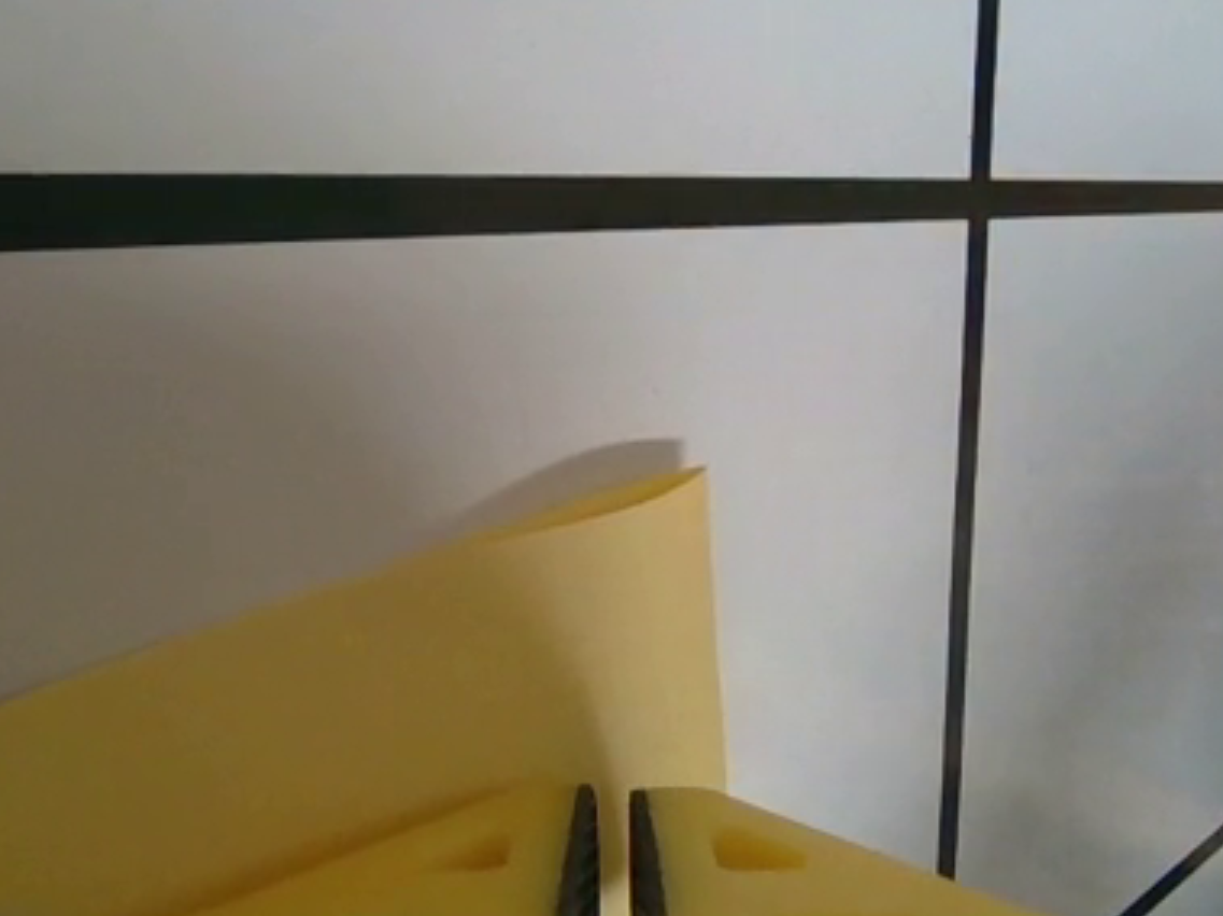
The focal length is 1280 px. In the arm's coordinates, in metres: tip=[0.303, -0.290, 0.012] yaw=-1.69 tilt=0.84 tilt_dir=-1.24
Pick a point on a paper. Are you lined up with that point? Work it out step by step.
Paper: pixel (375, 691)
Going straight down, the gripper lands at: (569, 821)
Error right in the picture: about -0.017 m
Error up in the picture: about 0.015 m
Picture right, in the arm's axes = (cos(yaw), sin(yaw)) = (cos(-1.69), sin(-1.69)) = (-0.119, -0.993)
Picture up, in the arm's axes = (-sin(yaw), cos(yaw)) = (0.993, -0.119)
Move = error right * picture right + error up * picture up = -0.017 * (-0.119, -0.993) + 0.015 * (0.993, -0.119) = (0.017, 0.015) m
Target = tip + move = (0.303, -0.290) + (0.017, 0.015) = (0.320, -0.275) m
Distance to move = sqrt(0.017^2 + 0.015^2) = 0.023 m
Lined up (within 0.02 m)? 0.023 >= 0.02, so no
